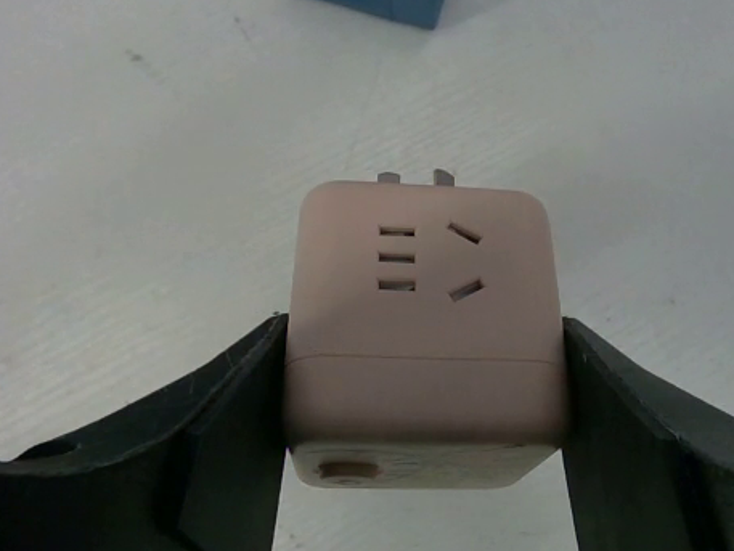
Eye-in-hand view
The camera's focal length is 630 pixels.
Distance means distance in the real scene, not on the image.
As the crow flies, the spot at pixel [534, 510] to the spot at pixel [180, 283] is 0.163 meters.
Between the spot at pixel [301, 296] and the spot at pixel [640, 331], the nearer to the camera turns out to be the spot at pixel [301, 296].
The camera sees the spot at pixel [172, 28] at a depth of 0.247 meters.
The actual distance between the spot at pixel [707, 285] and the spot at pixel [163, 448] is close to 0.219 meters.
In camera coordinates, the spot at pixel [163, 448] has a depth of 0.079 meters.
